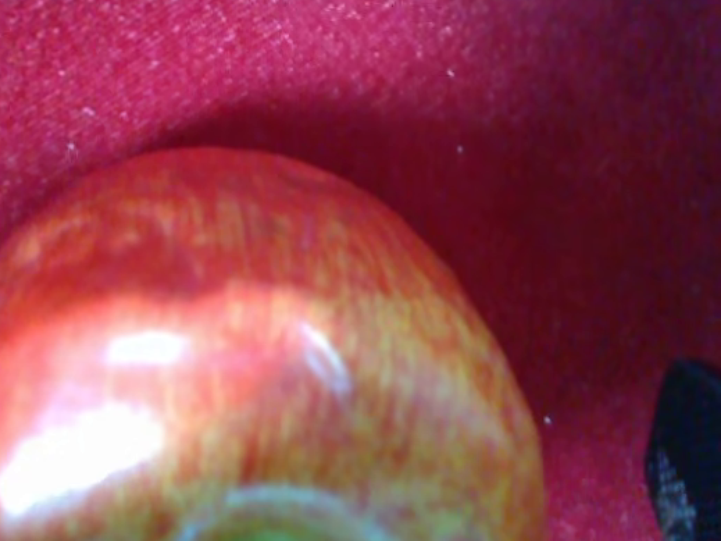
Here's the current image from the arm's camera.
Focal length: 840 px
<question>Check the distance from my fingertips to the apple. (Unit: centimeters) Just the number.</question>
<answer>5.3</answer>
